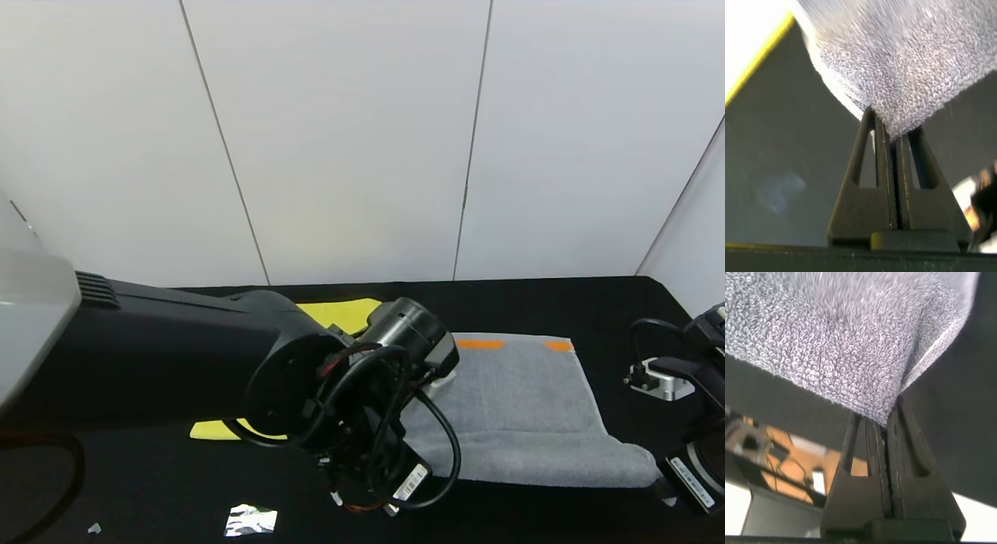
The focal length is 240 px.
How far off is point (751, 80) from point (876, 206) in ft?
0.598

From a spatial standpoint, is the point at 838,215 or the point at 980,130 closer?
the point at 838,215

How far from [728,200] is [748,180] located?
0.145ft

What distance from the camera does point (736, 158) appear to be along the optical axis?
0.837 feet

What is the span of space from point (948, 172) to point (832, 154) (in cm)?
11.8

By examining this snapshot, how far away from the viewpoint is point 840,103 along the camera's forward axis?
0.219 metres

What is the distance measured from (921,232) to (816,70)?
0.550 ft

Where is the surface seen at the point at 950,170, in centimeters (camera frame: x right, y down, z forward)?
(9.0, 3.5, 24.4)

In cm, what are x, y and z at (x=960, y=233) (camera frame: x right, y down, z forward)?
(3.0, 3.0, 7.4)

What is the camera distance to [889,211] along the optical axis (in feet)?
0.261

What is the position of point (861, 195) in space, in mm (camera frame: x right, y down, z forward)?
(0, 20, 83)

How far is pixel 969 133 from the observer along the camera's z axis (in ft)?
0.733

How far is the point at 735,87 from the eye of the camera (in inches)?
8.53

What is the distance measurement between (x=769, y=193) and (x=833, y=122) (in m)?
0.121

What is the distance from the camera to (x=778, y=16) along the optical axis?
0.185 metres

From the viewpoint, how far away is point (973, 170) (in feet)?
0.792

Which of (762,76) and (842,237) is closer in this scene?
(842,237)

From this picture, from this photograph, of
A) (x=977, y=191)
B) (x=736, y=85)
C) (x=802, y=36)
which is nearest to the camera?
(x=802, y=36)

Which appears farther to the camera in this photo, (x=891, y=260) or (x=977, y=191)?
(x=977, y=191)

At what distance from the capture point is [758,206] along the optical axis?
287mm

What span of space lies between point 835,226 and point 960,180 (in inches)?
8.14

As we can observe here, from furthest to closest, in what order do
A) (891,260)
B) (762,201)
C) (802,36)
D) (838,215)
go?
1. (762,201)
2. (802,36)
3. (838,215)
4. (891,260)

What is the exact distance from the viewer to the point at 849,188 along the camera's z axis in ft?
0.277
